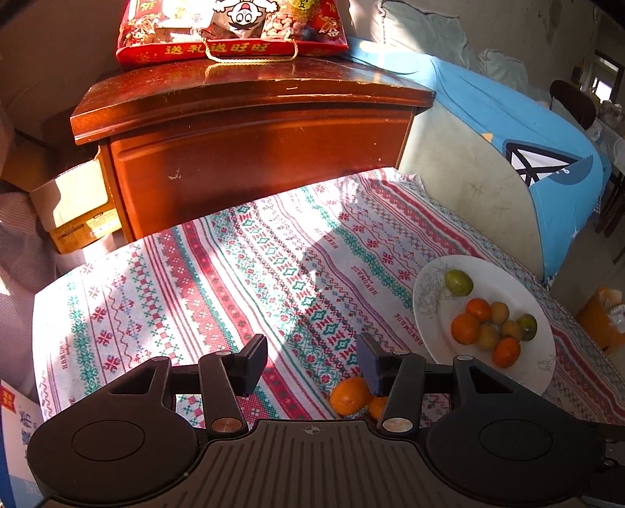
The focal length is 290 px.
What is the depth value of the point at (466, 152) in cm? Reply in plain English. I'd say 37.7 cm.
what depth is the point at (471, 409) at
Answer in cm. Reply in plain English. It's roughly 6.0 cm from the lens.
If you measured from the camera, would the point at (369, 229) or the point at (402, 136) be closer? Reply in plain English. The point at (369, 229), it seems.
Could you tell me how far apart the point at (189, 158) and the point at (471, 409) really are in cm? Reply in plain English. Estimated: 30.8 cm.
